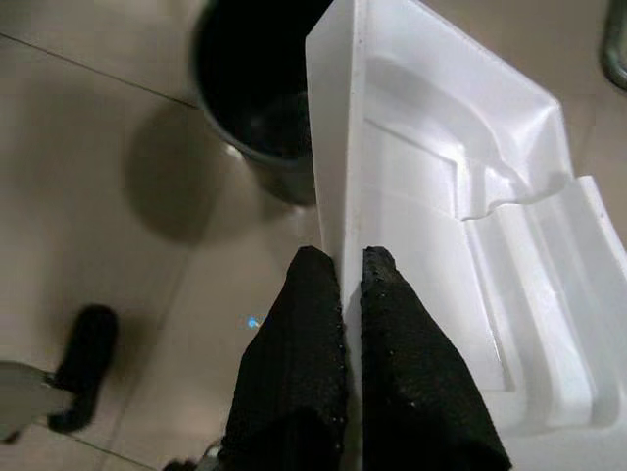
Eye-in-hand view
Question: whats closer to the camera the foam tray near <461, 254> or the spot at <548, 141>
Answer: the foam tray near <461, 254>

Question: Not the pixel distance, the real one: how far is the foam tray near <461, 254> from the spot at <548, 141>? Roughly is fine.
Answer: 104 millimeters

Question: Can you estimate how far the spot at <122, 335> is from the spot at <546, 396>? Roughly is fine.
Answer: 587 millimeters

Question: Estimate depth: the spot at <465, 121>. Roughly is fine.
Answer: 217 millimeters

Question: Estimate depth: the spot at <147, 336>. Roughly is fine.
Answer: 594 millimeters

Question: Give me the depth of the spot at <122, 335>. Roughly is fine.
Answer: 591 millimeters

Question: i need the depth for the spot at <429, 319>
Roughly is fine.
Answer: 70 millimeters

